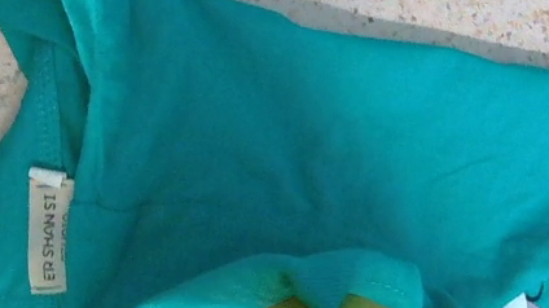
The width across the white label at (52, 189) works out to 12 mm.
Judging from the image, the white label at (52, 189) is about 42 mm long.
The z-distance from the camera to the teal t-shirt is 192 mm.
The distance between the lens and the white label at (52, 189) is 170 mm.
